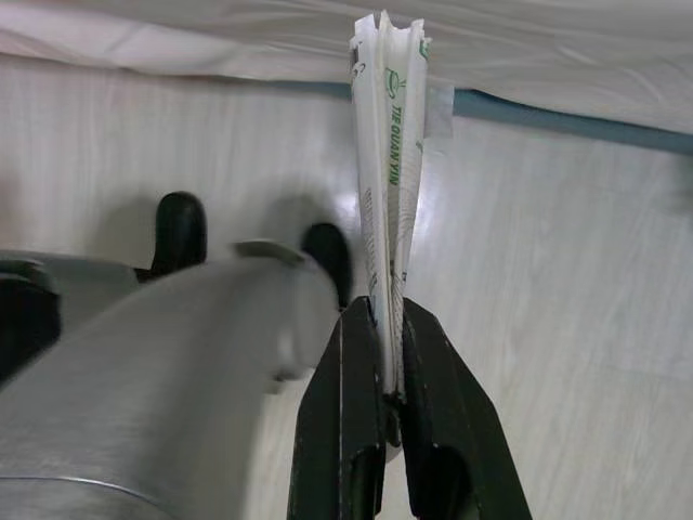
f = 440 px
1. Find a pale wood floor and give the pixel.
563,249
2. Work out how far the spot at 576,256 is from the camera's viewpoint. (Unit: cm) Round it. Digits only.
64
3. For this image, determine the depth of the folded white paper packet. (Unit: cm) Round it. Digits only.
10
